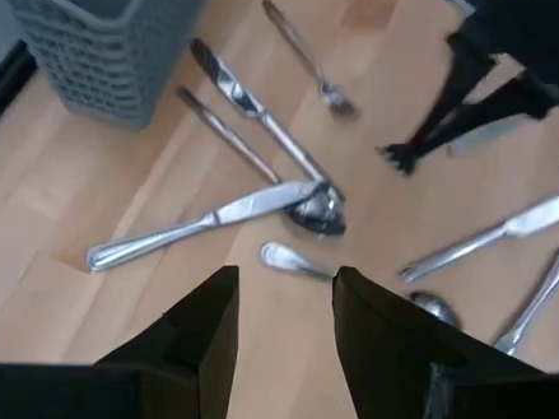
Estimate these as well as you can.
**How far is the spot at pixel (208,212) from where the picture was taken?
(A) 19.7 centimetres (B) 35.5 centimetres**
(B) 35.5 centimetres

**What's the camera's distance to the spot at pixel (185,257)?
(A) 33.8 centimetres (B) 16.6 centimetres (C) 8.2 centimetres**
(A) 33.8 centimetres

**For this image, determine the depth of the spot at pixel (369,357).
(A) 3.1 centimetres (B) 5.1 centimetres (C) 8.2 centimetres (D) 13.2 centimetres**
(C) 8.2 centimetres

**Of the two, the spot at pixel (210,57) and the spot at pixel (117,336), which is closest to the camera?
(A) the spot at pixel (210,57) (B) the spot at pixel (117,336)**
(B) the spot at pixel (117,336)

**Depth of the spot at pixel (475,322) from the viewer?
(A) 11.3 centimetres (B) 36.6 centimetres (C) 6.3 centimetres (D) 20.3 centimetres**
(B) 36.6 centimetres

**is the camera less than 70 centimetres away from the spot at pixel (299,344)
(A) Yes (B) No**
(A) Yes

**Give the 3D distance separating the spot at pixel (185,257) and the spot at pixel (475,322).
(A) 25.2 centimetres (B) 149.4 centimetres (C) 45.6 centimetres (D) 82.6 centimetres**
(A) 25.2 centimetres

